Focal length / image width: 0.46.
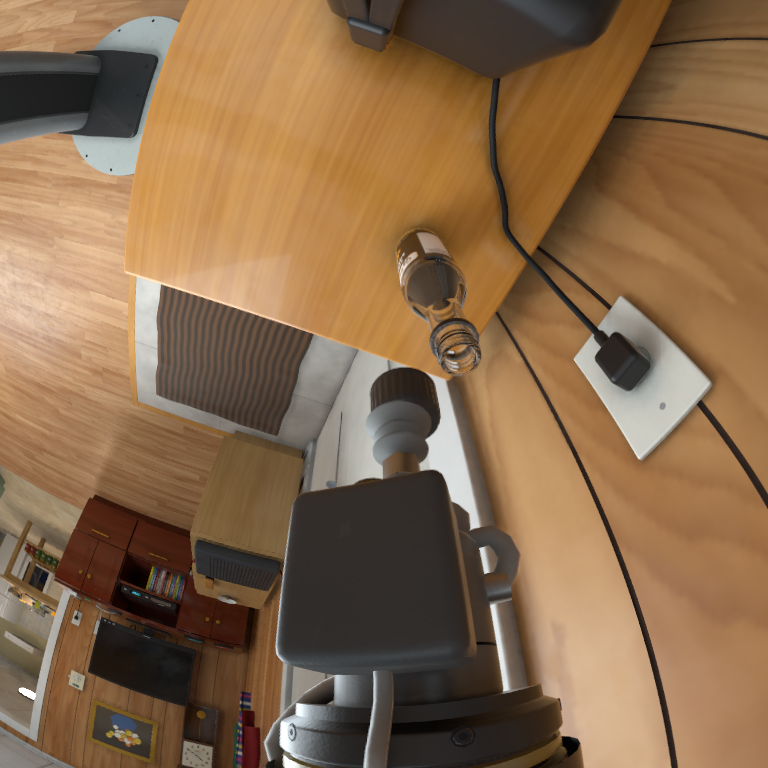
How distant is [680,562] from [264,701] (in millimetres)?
1717

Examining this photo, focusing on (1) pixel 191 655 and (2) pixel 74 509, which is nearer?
(1) pixel 191 655

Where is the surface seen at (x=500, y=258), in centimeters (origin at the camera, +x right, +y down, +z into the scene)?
(11.5, -12.4, 32.2)

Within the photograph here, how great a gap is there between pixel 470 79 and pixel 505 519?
0.39 meters

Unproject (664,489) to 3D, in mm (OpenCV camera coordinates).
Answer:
(172, 65, 163)

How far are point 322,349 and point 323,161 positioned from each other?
102.0cm

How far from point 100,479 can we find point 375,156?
264.6 centimetres

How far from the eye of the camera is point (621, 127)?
252 mm

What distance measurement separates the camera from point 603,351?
0.691ft

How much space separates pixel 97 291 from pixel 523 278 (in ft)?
4.84

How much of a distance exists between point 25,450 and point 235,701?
2.46 meters

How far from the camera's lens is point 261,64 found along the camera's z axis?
19.9 centimetres

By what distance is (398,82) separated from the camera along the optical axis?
0.22 metres

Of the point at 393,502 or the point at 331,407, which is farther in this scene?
the point at 331,407

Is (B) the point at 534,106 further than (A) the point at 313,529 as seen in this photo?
Yes

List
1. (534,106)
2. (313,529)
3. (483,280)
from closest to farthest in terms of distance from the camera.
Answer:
(313,529)
(534,106)
(483,280)

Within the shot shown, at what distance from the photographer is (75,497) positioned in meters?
2.03

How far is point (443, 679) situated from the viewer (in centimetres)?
5.1

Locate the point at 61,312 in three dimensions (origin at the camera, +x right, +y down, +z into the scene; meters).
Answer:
(-1.418, -0.314, 1.075)

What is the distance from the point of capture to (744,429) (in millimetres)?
121

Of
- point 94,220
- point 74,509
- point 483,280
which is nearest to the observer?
point 483,280

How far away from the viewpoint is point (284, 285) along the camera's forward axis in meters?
0.34

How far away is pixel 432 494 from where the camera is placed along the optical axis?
0.06m
